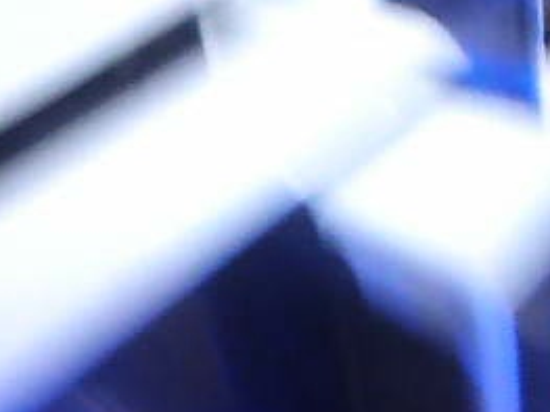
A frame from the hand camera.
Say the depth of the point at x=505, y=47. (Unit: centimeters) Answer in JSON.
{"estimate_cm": 22.3}
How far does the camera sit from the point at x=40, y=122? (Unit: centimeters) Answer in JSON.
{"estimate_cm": 15.9}
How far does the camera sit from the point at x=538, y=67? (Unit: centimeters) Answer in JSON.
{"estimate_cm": 24.1}
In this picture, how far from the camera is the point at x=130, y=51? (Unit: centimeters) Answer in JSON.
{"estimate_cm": 16.8}
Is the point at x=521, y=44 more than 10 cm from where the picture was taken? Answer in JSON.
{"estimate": true}
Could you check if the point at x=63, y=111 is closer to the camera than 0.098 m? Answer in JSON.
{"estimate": false}
